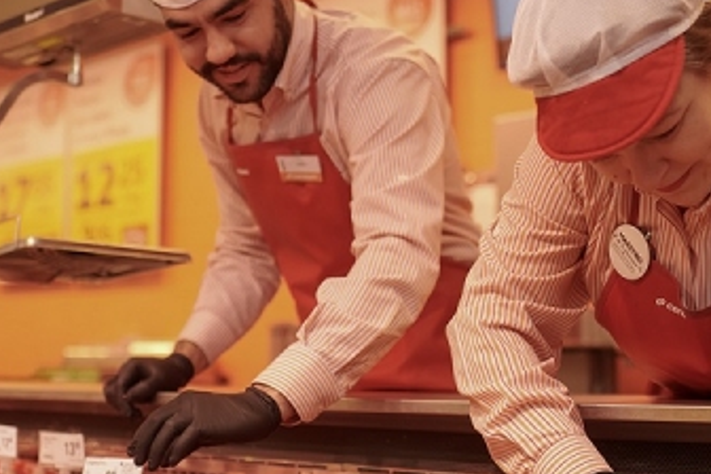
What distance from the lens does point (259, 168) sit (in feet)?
10.7

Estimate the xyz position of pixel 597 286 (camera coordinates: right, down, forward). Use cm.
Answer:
(45, 9, 227)

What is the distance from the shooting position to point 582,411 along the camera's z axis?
214 centimetres

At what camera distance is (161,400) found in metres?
2.98

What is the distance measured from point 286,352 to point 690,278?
2.72ft

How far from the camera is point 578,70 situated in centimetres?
174

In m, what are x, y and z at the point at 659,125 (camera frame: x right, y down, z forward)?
(0.44, -0.16, 1.78)

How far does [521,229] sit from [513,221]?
3 cm

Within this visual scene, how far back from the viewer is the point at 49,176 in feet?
30.1

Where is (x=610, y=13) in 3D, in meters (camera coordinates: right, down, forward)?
(0.36, -0.31, 1.72)

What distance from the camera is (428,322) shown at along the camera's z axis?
3.20m

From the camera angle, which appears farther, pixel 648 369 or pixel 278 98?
pixel 278 98

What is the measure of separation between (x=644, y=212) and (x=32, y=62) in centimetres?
223

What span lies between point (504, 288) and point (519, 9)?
0.58m

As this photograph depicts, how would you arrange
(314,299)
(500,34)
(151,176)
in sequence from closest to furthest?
(314,299) → (500,34) → (151,176)

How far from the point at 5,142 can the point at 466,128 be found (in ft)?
14.8

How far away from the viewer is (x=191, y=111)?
813 centimetres

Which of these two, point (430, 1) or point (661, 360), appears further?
point (430, 1)

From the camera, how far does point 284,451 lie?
2.84 m

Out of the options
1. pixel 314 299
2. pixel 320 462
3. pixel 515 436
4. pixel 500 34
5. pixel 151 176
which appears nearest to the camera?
pixel 515 436

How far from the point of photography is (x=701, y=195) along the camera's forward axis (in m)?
1.98

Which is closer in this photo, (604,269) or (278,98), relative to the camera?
(604,269)

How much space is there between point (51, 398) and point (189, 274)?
4.66m
